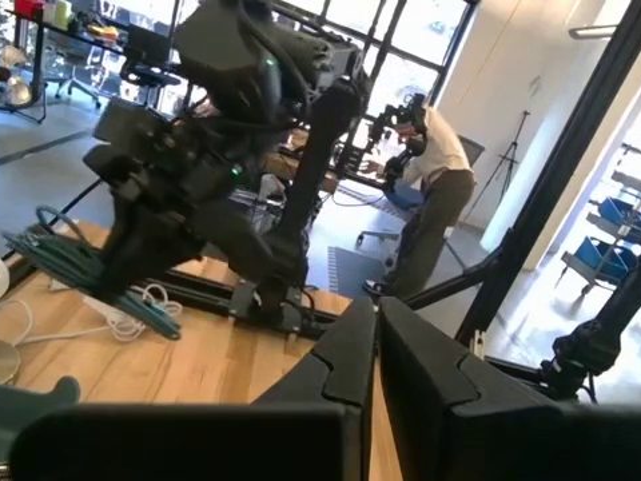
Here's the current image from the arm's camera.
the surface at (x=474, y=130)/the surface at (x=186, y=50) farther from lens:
the surface at (x=474, y=130)
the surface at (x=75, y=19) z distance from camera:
3.7 m
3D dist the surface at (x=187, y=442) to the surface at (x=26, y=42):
4.7 m
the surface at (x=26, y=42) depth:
3.7 m
